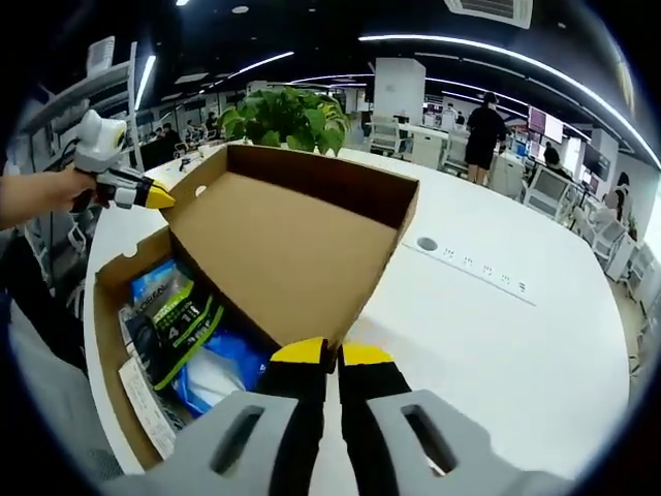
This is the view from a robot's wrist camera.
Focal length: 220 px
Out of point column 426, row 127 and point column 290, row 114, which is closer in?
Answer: point column 290, row 114
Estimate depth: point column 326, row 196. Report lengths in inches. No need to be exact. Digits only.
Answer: 9
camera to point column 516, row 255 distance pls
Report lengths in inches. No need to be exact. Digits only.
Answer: 14
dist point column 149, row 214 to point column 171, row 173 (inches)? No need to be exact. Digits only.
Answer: 21
